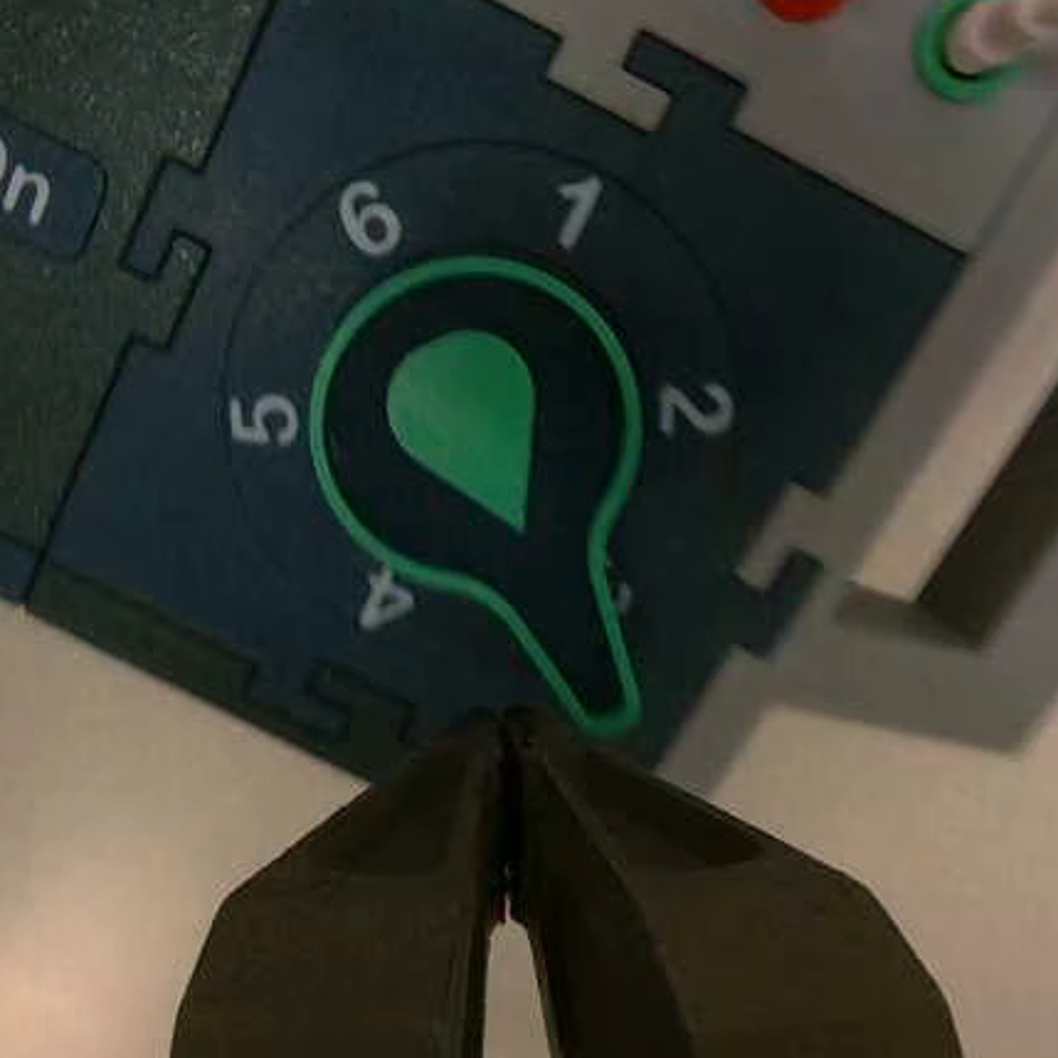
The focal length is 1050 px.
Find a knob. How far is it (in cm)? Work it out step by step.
Pixel: (477, 427)
Endpoints: (321, 493), (629, 496)
Apparent size = √((629 - 321)² + (496 - 493)²) = 308 px
Actual size ≈ 3.9 cm
Depth = focal length · actual size / apparent size = 1050 · 3.9 / 308 = 13.3 cm
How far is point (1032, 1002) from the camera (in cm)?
25.5
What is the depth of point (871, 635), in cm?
15.5
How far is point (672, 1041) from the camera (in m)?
0.069
